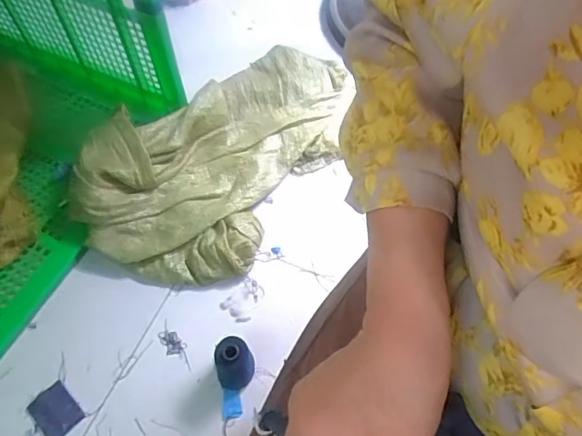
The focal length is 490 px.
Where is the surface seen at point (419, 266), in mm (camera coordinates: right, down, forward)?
(72, 27, 271)

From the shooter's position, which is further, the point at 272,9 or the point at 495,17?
the point at 272,9

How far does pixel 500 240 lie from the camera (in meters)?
0.220

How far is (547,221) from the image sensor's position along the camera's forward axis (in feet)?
0.615

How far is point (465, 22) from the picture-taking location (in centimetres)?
19.0

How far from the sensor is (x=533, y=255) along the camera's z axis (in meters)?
0.203

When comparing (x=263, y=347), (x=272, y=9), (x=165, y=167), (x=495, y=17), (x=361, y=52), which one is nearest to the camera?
(x=495, y=17)

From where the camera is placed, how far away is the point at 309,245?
0.925m

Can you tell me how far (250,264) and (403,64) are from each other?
627 mm

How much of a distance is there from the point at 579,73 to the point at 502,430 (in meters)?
0.212

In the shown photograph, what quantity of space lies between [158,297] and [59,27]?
57.4 cm

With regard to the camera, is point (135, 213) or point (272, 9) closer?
point (135, 213)

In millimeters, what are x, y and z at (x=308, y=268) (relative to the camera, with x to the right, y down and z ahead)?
(33, 92, 903)

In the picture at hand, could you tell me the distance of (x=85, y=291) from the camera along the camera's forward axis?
0.876 metres

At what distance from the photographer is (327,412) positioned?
24.4 centimetres

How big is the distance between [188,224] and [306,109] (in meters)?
0.371

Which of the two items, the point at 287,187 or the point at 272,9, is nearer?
the point at 287,187

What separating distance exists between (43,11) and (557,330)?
3.512 ft

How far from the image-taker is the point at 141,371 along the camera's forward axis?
31.96 inches

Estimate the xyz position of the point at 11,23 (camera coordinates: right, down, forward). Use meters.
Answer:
(-0.591, -0.413, 1.061)

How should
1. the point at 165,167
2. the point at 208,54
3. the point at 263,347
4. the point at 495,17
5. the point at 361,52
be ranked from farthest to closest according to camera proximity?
the point at 208,54
the point at 165,167
the point at 263,347
the point at 361,52
the point at 495,17

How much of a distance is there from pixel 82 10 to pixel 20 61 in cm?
29.1

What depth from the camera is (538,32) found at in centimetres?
17.4
